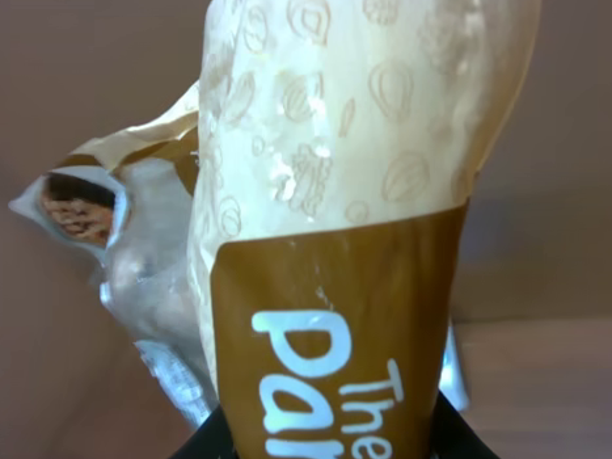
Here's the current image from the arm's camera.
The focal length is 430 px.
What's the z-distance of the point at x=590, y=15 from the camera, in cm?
31.8 cm
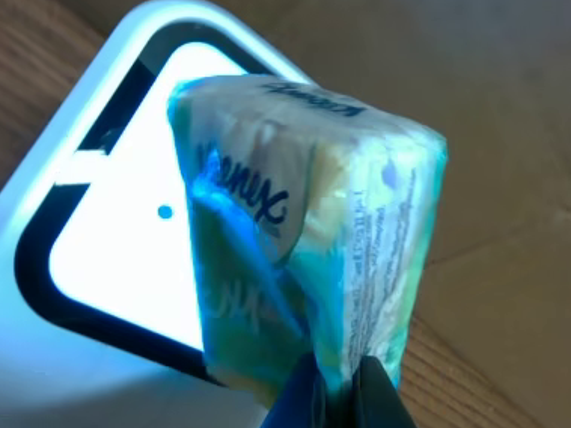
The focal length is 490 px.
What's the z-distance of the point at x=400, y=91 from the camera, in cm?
19.9 cm
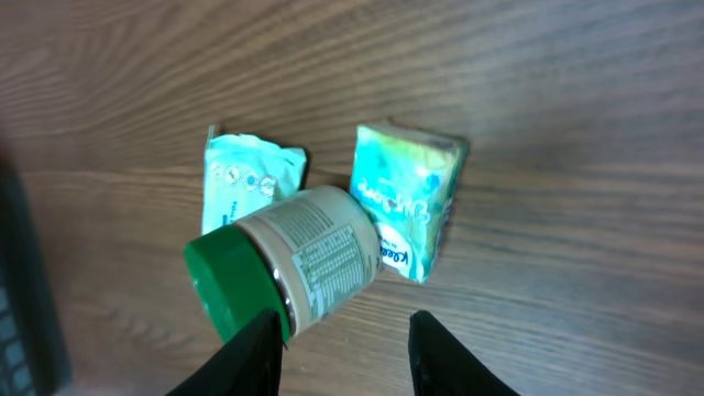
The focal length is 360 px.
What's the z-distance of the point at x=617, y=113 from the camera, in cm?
15.2 cm
